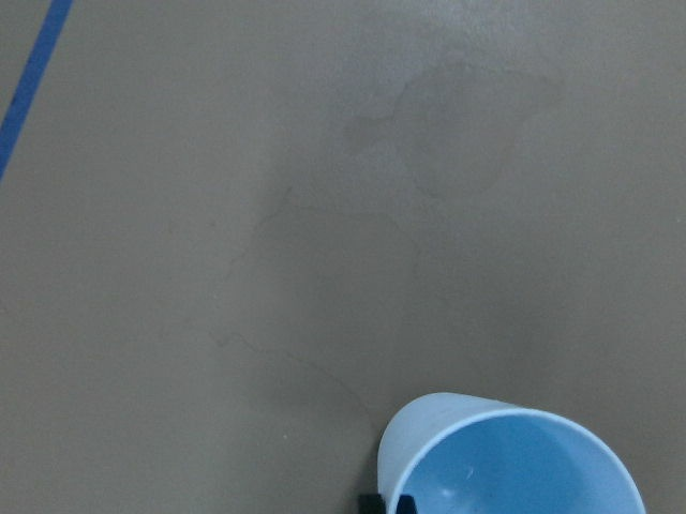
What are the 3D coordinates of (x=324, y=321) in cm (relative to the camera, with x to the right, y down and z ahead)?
(-0.9, 3.2, 23.9)

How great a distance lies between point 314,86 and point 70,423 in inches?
7.98

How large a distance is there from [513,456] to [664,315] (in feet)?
0.344

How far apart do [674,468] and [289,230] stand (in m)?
0.216

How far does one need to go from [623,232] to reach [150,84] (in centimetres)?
24.9

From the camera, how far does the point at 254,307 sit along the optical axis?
24.0cm

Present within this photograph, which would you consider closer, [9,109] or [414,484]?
[414,484]

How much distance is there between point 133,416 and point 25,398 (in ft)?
0.173

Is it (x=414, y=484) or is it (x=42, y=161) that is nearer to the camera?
(x=414, y=484)

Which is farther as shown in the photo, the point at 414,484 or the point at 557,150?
the point at 557,150

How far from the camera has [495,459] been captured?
0.719 ft

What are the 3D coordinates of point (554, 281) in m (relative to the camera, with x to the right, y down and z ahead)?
(0.104, 0.013, 0.242)

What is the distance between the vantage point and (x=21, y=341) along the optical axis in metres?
0.238

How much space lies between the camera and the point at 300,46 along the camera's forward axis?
0.833 feet

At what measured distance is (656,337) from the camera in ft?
0.787

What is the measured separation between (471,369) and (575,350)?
0.051 metres

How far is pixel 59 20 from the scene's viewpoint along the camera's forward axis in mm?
254

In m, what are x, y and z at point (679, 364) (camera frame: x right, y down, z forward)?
(0.163, 0.053, 0.239)

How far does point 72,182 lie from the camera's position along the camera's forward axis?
0.246 meters

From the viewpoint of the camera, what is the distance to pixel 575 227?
245 mm

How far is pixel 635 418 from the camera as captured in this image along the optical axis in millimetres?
236
